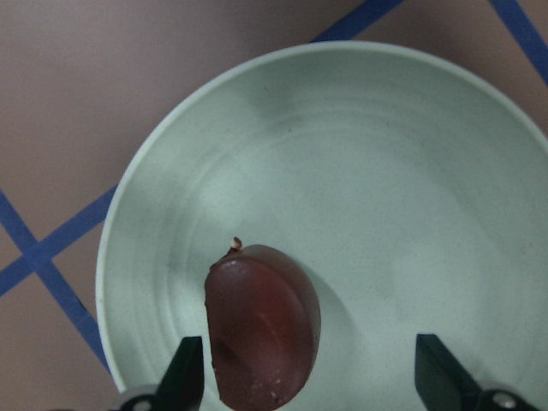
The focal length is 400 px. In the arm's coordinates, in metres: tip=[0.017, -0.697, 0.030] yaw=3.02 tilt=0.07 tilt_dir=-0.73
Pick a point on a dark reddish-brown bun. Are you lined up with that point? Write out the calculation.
Dark reddish-brown bun: pixel (262, 330)
Spot straight below the gripper: (306, 349)
Gap right in the image ~ -0.017 m
Gap up in the image ~ 0.013 m
Image right, in the arm's axes = (cos(yaw), sin(yaw)) = (cos(3.02), sin(3.02)) = (-0.993, 0.121)
Image up, in the arm's axes = (-sin(yaw), cos(yaw)) = (-0.121, -0.993)
Move = gap right * image right + gap up * image up = -0.017 * (-0.993, 0.121) + 0.013 * (-0.121, -0.993) = (0.015, -0.015) m
Goal = tip + move = (0.017, -0.697) + (0.015, -0.015) = (0.032, -0.712) m
Distance to move = sqrt(0.015**2 + (-0.015)**2) = 0.021 m
Lined up (within 0.02 m)? 0.021 >= 0.02, so no
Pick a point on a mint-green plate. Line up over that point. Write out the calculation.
Mint-green plate: pixel (384, 171)
Spot straight below the gripper: (306, 349)
Gap right in the image ~ 0.035 m
Gap up in the image ~ 0.072 m
Image right, in the arm's axes = (cos(yaw), sin(yaw)) = (cos(3.02), sin(3.02)) = (-0.993, 0.121)
Image up, in the arm's axes = (-sin(yaw), cos(yaw)) = (-0.121, -0.993)
Move = gap right * image right + gap up * image up = 0.035 * (-0.993, 0.121) + 0.072 * (-0.121, -0.993) = (-0.043, -0.067) m
Goal = tip + move = (0.017, -0.697) + (-0.043, -0.067) = (-0.026, -0.764) m
Distance to move = sqrt((-0.043)**2 + (-0.067)**2) = 0.080 m
Already lined up (within 0.02 m)? 0.080 >= 0.02, so no
